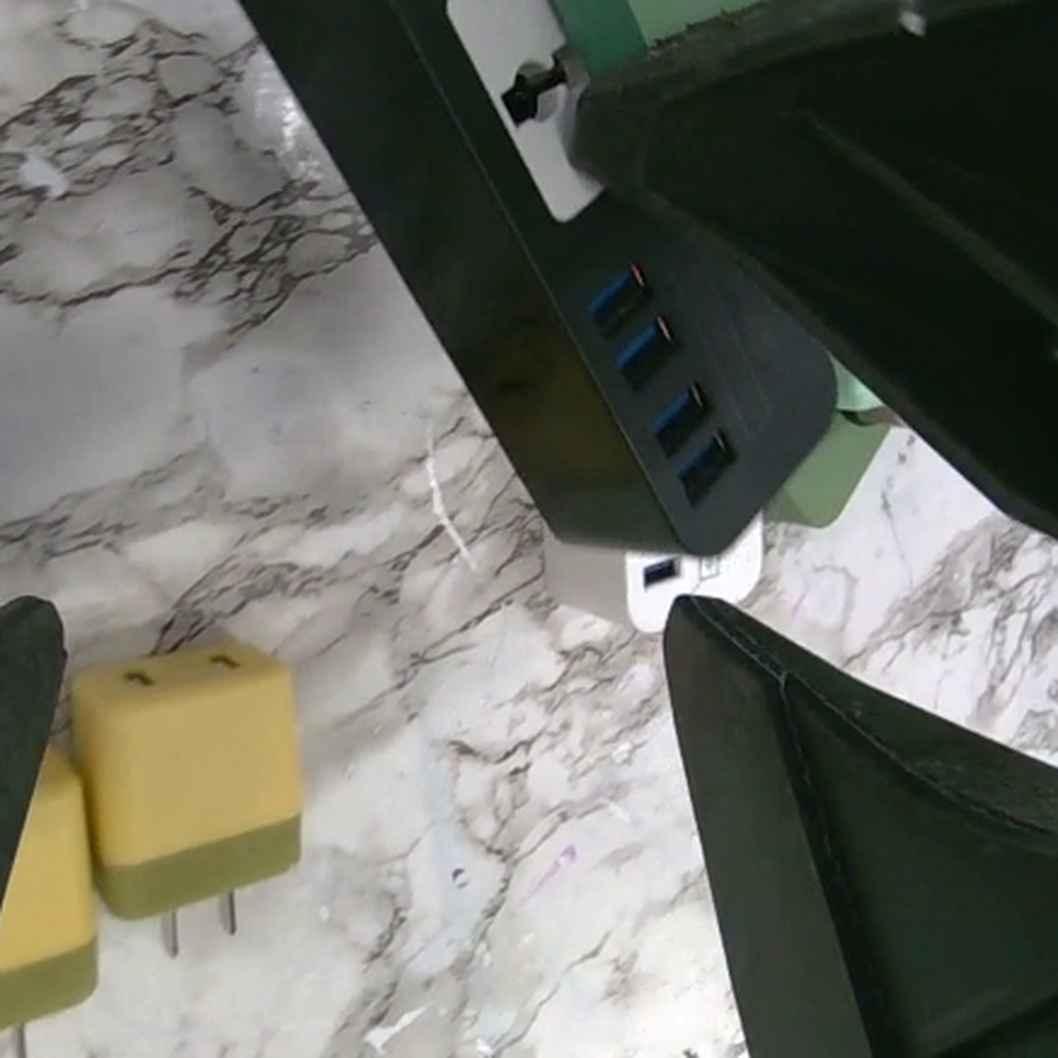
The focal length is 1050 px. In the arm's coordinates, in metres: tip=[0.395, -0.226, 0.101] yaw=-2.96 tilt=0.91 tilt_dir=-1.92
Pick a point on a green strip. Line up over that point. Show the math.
Green strip: at (199, 875)
Spot straight below the gripper: (162, 538)
Gap right in the image ≈ -0.004 m
Gap up in the image ≈ -0.063 m
Image right, in the arm's axes = (cos(yaw), sin(yaw)) = (cos(-2.96), sin(-2.96)) = (-0.984, -0.181)
Image up, in the arm's axes = (-sin(yaw), cos(yaw)) = (0.181, -0.984)
Move = gap right × image right + gap up × image up = -0.004 × (-0.984, -0.181) + (-0.063) × (0.181, -0.984) = (-0.007, 0.063) m
New position = tip + move = (0.395, -0.226) + (-0.007, 0.063) = (0.388, -0.163) m
Length of the move = √((-0.007)² + 0.063²) = 0.063 m
Lined up before the move (within 0.02 m)? 0.063 ≥ 0.02, so no
